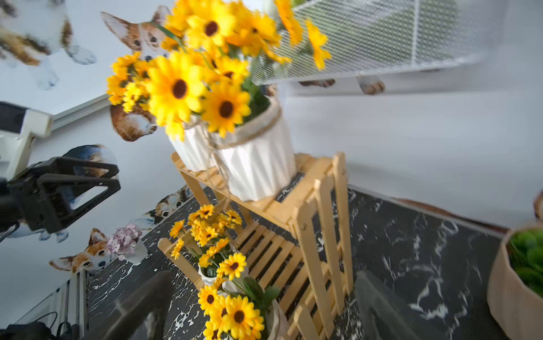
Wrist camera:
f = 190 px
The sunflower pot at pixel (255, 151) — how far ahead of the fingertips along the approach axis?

Looking down the gripper's axis, the fingertips are behind the sunflower pot at pixel (255, 151) by 111 millimeters.

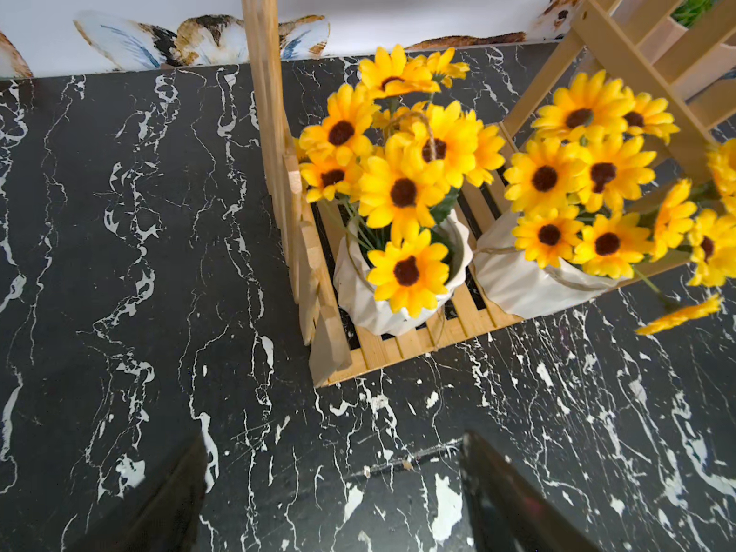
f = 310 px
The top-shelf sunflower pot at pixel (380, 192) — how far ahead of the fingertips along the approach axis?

Looking down the gripper's axis, the fingertips are behind the top-shelf sunflower pot at pixel (380, 192) by 62 millimeters.

